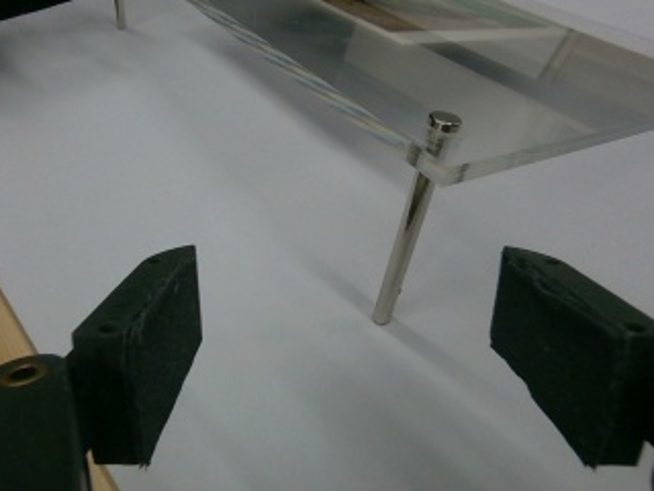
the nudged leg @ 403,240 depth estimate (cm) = 12.9
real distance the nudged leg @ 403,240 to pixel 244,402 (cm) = 6.7
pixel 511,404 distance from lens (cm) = 12.8
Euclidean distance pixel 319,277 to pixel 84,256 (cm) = 9.3
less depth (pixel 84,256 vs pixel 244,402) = pixel 244,402
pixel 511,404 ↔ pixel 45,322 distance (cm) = 15.2
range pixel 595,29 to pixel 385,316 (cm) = 26.8
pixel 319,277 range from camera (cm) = 16.0
